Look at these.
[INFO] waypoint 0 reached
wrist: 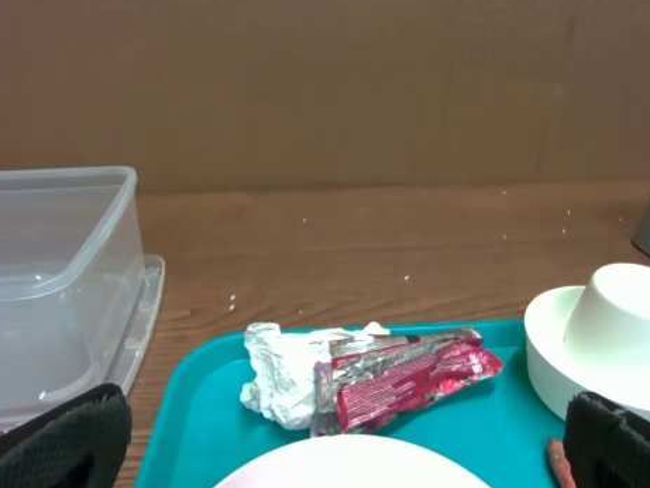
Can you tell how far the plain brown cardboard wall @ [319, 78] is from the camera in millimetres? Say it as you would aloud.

Five hundred forty-three millimetres.

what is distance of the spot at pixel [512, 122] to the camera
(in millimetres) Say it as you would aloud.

Five hundred eighty-four millimetres.

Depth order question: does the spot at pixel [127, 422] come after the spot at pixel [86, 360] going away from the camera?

No.

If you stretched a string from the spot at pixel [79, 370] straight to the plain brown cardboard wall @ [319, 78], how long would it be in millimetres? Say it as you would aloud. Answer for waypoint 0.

Three hundred ninety-nine millimetres.

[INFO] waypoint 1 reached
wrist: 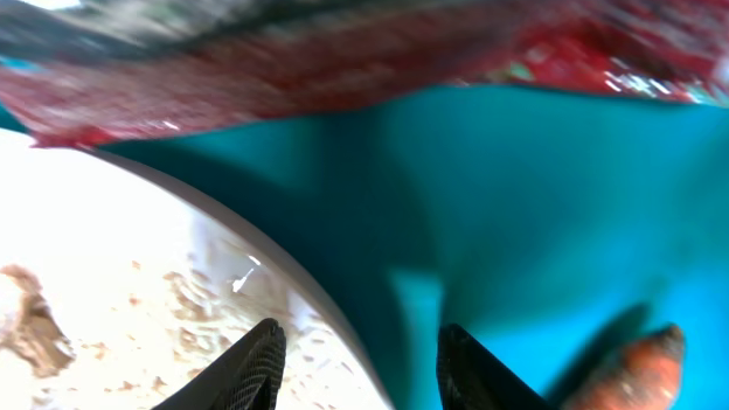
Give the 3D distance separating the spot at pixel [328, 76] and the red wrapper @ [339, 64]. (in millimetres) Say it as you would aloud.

Three millimetres.

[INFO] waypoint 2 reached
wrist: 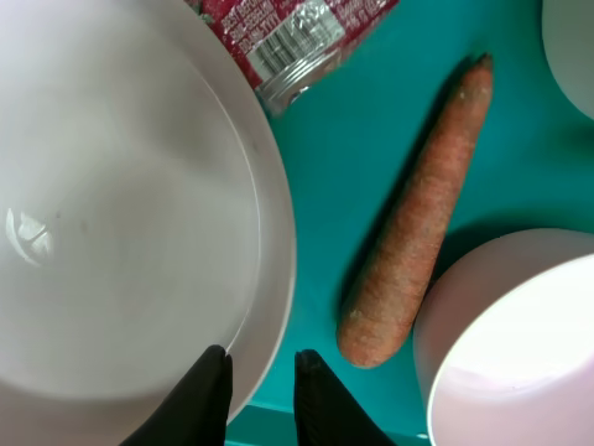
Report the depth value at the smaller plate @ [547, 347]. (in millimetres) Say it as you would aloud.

Two hundred six millimetres.

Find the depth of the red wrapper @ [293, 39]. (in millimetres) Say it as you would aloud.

One hundred thirty-five millimetres.

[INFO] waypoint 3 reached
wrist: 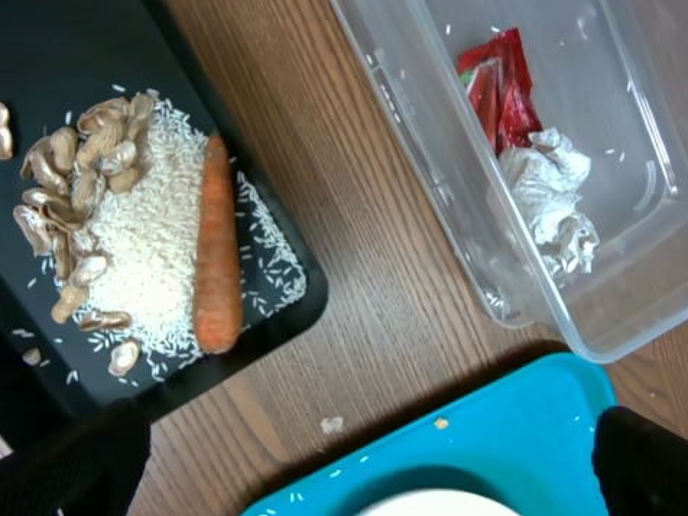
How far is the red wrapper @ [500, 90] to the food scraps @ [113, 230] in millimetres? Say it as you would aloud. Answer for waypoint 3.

Two hundred forty-five millimetres.

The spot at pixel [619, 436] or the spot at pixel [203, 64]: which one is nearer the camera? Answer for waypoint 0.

The spot at pixel [619, 436].

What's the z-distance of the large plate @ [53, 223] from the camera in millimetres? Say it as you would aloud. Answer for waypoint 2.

One hundred fifty-six millimetres.

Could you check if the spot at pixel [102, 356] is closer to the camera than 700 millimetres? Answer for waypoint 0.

Yes.

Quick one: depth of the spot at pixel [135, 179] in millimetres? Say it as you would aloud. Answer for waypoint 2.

One hundred fifty-three millimetres.

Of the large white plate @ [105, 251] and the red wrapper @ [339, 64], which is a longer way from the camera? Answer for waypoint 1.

The large white plate.

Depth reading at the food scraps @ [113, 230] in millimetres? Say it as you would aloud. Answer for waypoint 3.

Two hundred seventy-seven millimetres.

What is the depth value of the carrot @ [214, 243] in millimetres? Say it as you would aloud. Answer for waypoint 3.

Two hundred seventy-four millimetres.

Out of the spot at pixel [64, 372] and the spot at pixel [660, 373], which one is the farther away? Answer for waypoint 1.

The spot at pixel [64, 372].

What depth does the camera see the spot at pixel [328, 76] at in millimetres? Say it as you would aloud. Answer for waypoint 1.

Seventy-five millimetres.

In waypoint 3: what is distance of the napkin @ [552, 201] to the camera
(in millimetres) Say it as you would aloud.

Two hundred fifty-one millimetres.

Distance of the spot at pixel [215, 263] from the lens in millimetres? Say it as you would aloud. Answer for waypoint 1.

Ninety-two millimetres.

